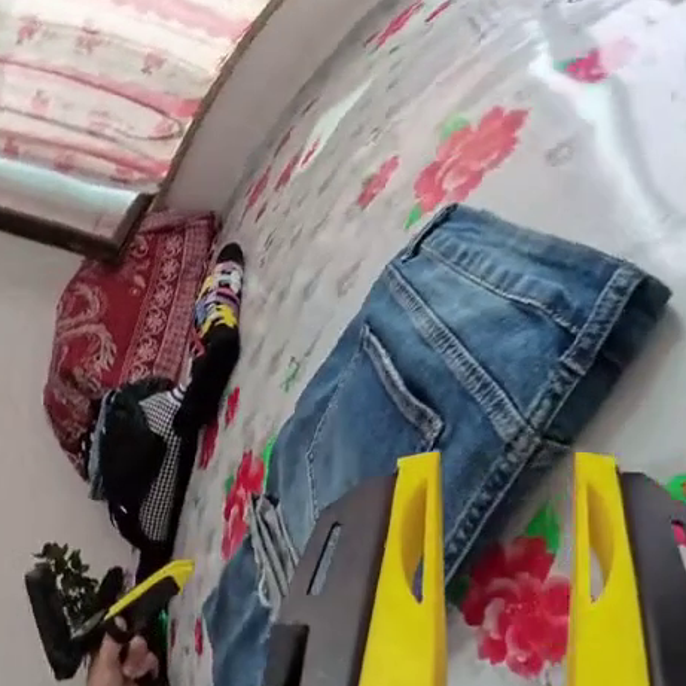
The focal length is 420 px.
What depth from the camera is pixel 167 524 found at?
3.657 feet

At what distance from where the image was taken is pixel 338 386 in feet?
1.303

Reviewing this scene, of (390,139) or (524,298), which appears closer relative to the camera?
(524,298)

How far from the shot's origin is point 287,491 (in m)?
0.430

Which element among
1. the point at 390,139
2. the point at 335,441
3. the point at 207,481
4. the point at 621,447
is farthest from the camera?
the point at 207,481

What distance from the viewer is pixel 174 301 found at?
202.4 cm

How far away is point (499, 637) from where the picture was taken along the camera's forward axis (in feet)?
0.623

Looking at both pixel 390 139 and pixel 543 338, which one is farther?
pixel 390 139

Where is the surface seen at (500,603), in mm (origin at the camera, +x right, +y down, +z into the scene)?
(86, 150, 199)

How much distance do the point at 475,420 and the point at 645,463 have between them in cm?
9.9

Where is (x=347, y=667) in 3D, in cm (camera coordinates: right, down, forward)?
(-0.3, 5.4, 5.8)

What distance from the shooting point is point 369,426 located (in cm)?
32.4

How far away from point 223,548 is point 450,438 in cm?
59.9

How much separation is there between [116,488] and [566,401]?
1.225 m

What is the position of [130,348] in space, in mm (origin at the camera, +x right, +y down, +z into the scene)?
(-942, -24, 1836)

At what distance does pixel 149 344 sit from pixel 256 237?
2.873 ft

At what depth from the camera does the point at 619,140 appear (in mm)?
267

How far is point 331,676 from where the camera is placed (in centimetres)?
5.7

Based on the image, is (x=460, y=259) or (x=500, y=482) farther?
(x=460, y=259)

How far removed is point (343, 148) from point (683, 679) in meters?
0.980

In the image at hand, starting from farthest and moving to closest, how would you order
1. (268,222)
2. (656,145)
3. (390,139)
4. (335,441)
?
(268,222) → (390,139) → (335,441) → (656,145)

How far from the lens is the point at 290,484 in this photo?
0.429m

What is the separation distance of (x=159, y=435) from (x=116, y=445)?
0.527ft
